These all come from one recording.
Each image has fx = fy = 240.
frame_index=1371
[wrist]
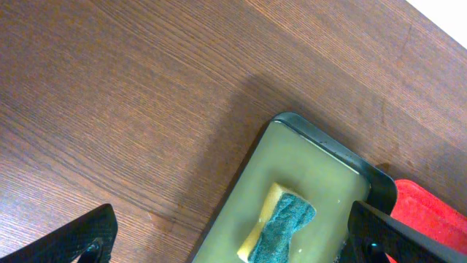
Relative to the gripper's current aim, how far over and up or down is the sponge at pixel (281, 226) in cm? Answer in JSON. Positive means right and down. {"right_cm": 5.4, "down_cm": 14.0}
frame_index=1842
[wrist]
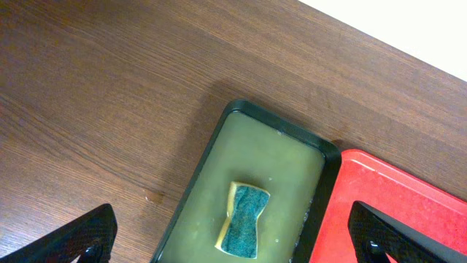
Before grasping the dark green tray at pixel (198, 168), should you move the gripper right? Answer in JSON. {"result": false}
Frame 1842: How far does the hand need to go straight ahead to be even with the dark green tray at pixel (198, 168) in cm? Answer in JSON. {"result_cm": 20.5}
